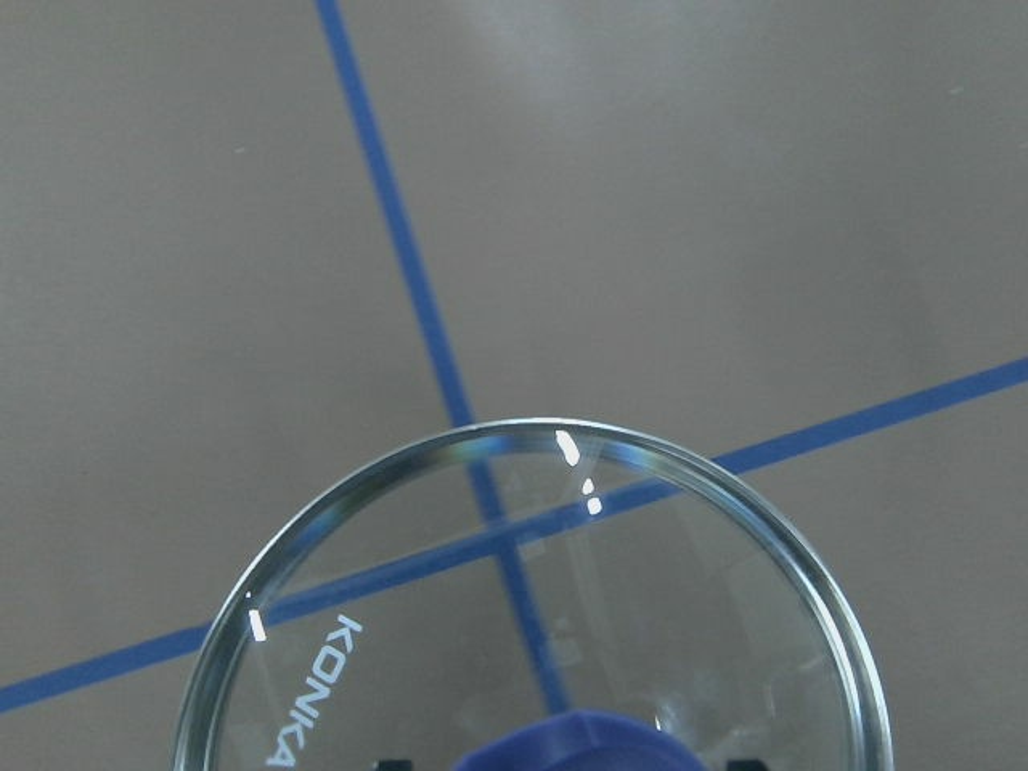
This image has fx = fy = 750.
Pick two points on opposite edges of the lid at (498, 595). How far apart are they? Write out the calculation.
Physical span ≈ 16.8 cm
Edge pixels: (230, 595), (840, 595)
Span in the image = 840 − 230 = 610 px
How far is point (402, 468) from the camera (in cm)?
21.7
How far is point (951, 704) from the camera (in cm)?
31.3
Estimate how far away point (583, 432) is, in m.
0.22
